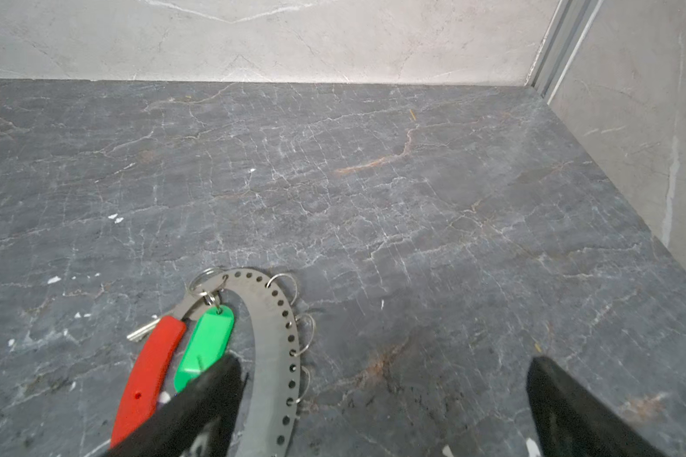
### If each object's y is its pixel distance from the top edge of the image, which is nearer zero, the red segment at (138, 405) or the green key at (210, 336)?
The green key

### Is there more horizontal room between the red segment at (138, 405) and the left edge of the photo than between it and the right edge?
No

